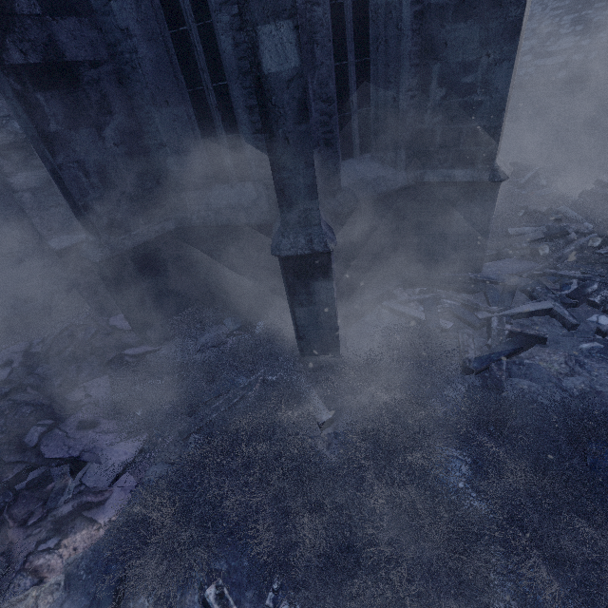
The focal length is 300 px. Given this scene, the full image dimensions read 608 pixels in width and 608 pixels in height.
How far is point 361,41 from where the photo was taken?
14.4ft

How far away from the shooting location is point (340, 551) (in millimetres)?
2912

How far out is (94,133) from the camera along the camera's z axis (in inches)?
166

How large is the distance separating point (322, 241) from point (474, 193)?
10.5 feet

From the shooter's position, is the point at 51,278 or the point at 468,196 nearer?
the point at 468,196

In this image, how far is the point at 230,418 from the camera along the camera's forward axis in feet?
14.8

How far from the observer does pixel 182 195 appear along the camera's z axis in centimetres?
510

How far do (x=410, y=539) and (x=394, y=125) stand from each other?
557cm

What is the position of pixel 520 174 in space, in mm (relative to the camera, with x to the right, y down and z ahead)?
(7509, -4506, 10562)

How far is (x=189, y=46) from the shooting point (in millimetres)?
4152

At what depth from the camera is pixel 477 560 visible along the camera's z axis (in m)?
2.78

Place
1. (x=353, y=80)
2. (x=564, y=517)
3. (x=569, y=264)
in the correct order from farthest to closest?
(x=569, y=264) → (x=353, y=80) → (x=564, y=517)

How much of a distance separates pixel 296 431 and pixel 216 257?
3186mm

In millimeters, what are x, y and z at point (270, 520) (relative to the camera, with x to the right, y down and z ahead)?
(-374, 2395, 3369)

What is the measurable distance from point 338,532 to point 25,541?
143 inches

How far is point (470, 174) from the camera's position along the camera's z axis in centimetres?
499

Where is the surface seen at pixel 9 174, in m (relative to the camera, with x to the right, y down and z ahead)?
(-5.12, -2.26, 5.29)

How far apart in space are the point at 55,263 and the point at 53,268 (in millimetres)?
126

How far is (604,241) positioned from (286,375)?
22.8 ft

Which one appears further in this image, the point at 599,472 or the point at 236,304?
the point at 236,304

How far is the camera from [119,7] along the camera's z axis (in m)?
3.76

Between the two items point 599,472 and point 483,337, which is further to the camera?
point 483,337

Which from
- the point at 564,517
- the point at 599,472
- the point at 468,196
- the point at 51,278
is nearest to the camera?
the point at 564,517
